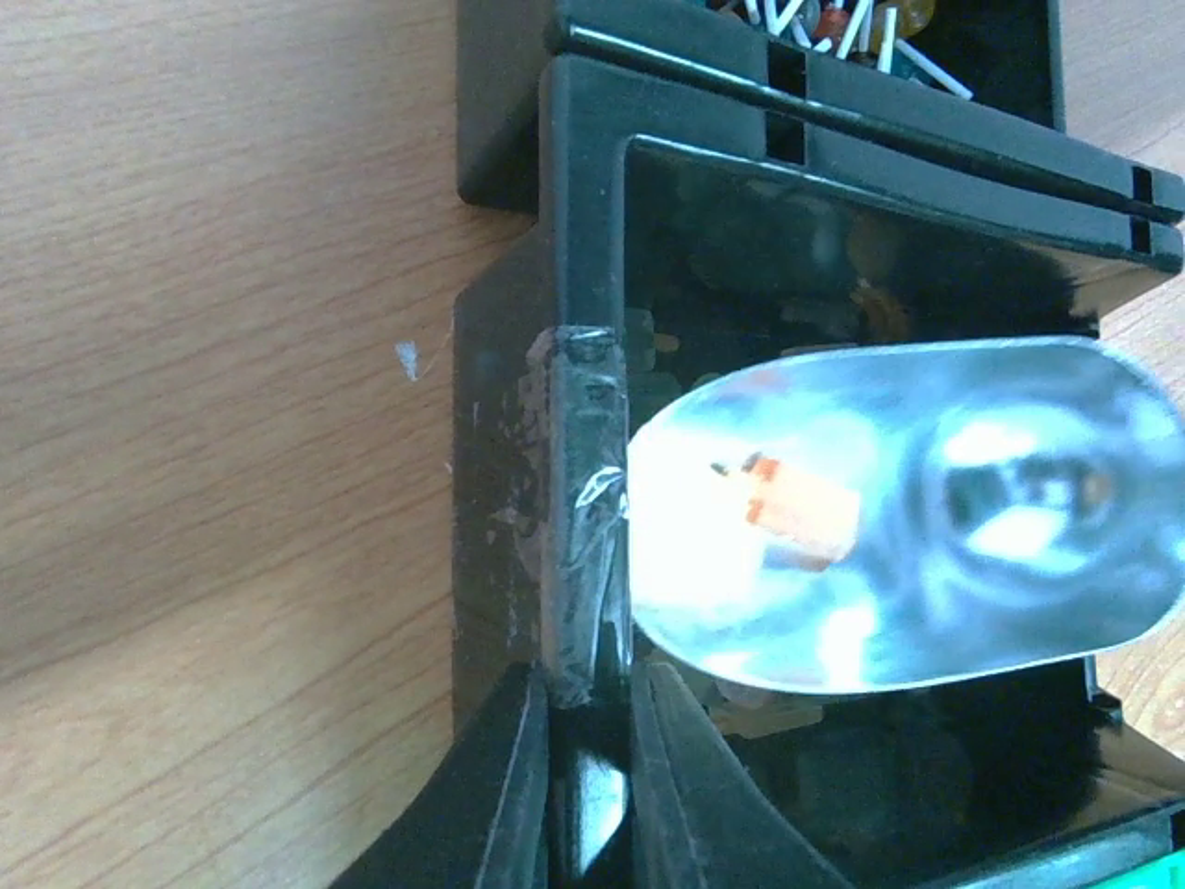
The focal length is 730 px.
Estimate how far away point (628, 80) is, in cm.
9.1
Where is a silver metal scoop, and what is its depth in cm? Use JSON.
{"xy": [902, 517], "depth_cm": 15.0}
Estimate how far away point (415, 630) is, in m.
0.15
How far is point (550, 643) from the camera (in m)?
0.08
